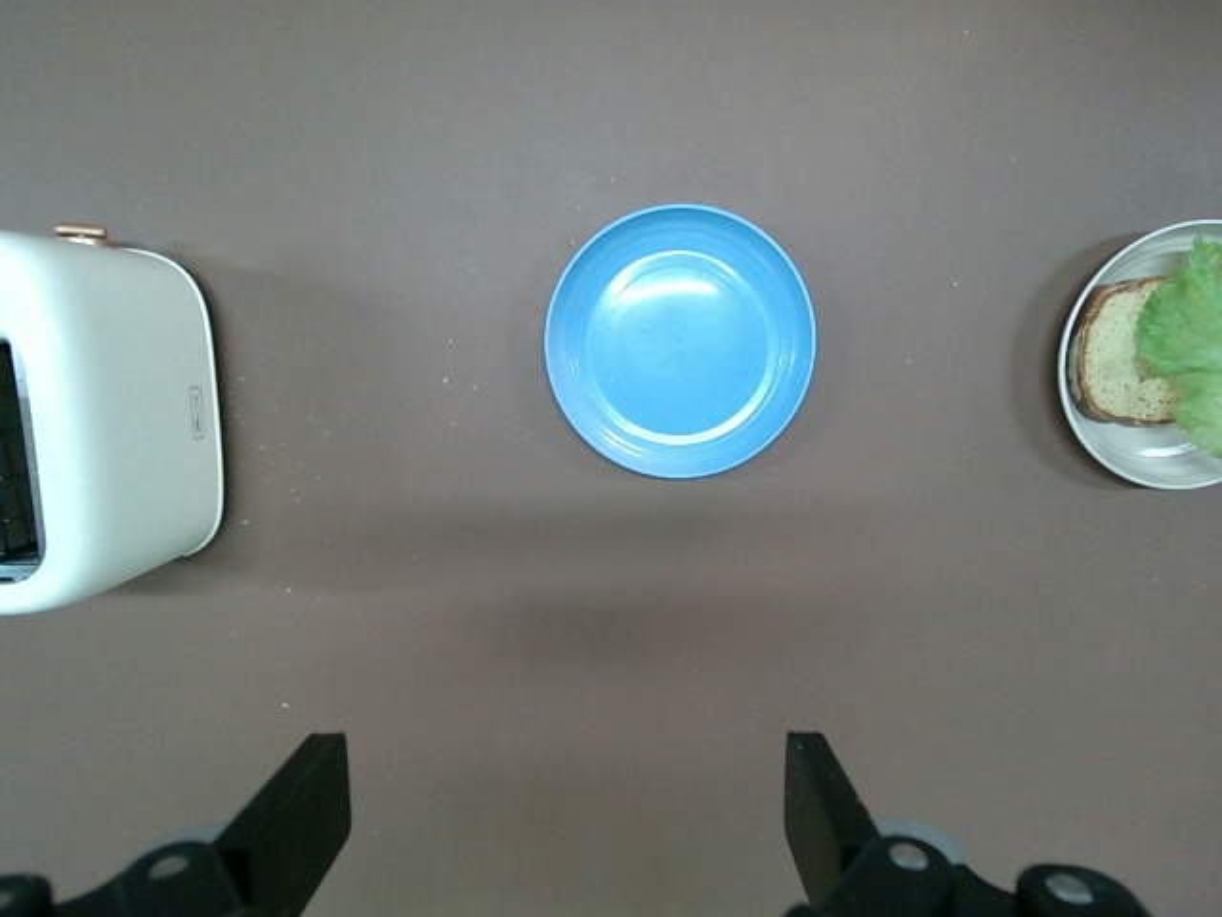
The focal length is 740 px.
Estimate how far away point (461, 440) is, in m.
0.580
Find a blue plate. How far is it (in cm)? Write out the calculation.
Location: (678, 341)
Edges: (680, 205), (680, 478)
Size in pixels = 478 − 205 = 273 px
Physical size ≈ 20.1 cm
Distance = focal length × physical size ÷ size in pixels = 740 × 20.1 ÷ 273 = 54.5 cm
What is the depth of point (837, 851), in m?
0.115
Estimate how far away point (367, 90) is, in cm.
53.7
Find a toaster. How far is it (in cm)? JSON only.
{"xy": [105, 449], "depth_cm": 43.8}
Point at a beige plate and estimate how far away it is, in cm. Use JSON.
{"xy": [1106, 442], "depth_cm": 56.9}
